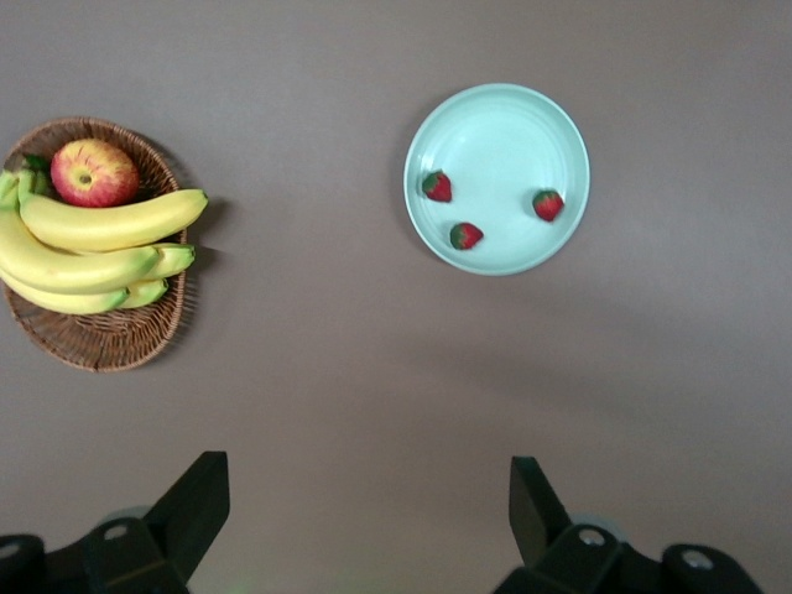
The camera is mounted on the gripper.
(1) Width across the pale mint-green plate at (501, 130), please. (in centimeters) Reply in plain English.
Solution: In reality, the pale mint-green plate at (501, 130) is 19.9 cm wide.
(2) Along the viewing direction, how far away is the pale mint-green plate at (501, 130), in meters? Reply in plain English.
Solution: The camera sees the pale mint-green plate at (501, 130) at a depth of 0.522 m.
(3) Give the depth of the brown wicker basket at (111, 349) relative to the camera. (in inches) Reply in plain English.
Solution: The estimated depth of the brown wicker basket at (111, 349) from the camera is 22.1 in.
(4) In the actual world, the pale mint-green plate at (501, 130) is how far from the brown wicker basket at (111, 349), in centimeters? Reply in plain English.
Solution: The distance from the pale mint-green plate at (501, 130) to the brown wicker basket at (111, 349) is 51.4 cm.
